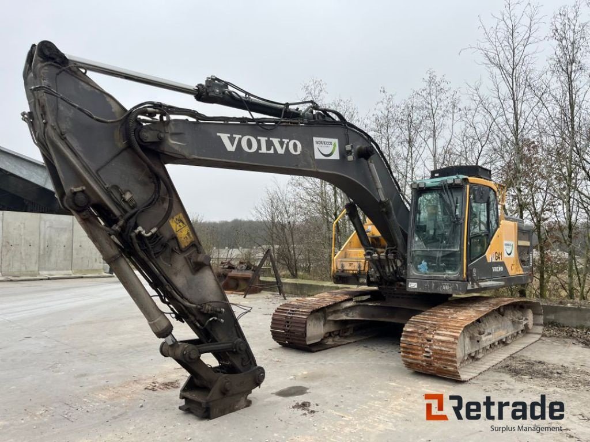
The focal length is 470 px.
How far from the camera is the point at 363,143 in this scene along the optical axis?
20.5 feet

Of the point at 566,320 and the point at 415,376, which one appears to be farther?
the point at 566,320

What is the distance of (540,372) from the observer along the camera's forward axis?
598 centimetres

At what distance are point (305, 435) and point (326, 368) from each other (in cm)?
227

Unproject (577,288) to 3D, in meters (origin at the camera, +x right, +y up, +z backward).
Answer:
(6.30, -1.50, -10.55)

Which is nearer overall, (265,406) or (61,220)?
(265,406)

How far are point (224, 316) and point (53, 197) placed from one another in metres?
22.8

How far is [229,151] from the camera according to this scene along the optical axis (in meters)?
4.74

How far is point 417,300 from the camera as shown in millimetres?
7391

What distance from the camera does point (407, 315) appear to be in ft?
24.9

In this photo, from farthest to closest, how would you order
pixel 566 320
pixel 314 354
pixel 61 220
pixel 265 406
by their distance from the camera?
1. pixel 61 220
2. pixel 566 320
3. pixel 314 354
4. pixel 265 406

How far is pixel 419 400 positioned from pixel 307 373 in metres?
1.59

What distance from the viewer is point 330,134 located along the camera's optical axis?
19.1 ft

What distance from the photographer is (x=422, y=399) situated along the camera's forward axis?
501cm

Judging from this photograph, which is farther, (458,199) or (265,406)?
(458,199)

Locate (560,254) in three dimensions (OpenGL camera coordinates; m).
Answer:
(5.95, -0.76, -10.62)

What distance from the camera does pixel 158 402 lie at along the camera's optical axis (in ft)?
16.2

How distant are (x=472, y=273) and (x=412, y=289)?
0.82m

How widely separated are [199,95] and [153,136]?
0.85 metres

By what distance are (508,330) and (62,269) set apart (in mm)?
20781

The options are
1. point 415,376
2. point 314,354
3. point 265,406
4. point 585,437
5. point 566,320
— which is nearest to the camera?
point 585,437

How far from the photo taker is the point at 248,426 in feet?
14.0

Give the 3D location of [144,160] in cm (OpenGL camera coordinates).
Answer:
(-133, 53, -421)
